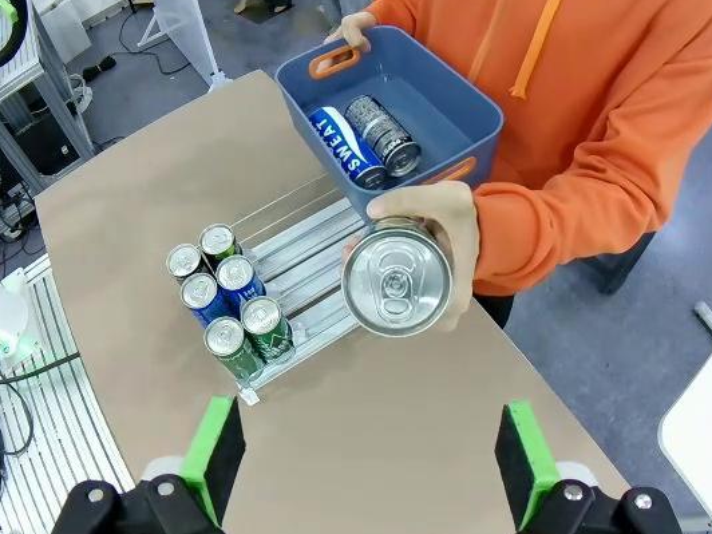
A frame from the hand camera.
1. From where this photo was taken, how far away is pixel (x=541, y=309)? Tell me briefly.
It's roughly 169.6 cm from the lens.
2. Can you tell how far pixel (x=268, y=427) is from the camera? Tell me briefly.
Around 66.5 cm.
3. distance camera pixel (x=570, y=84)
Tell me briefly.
It's roughly 49.6 cm from the lens.
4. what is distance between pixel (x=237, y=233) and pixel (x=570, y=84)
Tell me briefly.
About 58.1 cm apart.
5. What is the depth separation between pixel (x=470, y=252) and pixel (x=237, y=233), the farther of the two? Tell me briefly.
42.5 cm behind.
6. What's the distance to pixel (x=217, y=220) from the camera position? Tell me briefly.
I'd estimate 83.7 cm.
